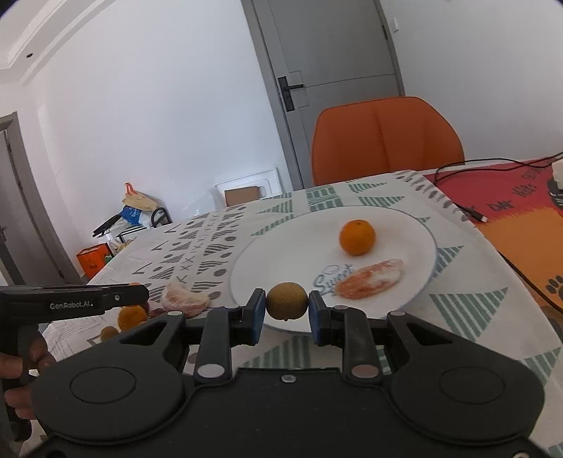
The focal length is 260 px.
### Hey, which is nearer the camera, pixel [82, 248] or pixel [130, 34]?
Between pixel [130, 34] and pixel [82, 248], the nearer to the camera turns out to be pixel [130, 34].

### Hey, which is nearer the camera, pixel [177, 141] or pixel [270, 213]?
Between pixel [270, 213] and pixel [177, 141], the nearer to the camera turns out to be pixel [270, 213].

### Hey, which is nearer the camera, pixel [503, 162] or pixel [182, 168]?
Between pixel [182, 168] and pixel [503, 162], the nearer to the camera turns out to be pixel [503, 162].

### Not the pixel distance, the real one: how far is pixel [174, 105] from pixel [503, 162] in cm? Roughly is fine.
A string stretched from pixel [174, 105] to pixel [503, 162] would measure 187 cm.

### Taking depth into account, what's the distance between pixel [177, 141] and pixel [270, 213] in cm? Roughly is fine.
The distance of pixel [177, 141] from pixel [270, 213] is about 155 cm.

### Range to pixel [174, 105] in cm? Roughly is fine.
Along the camera's viewing axis, pixel [174, 105] is 156 cm out.

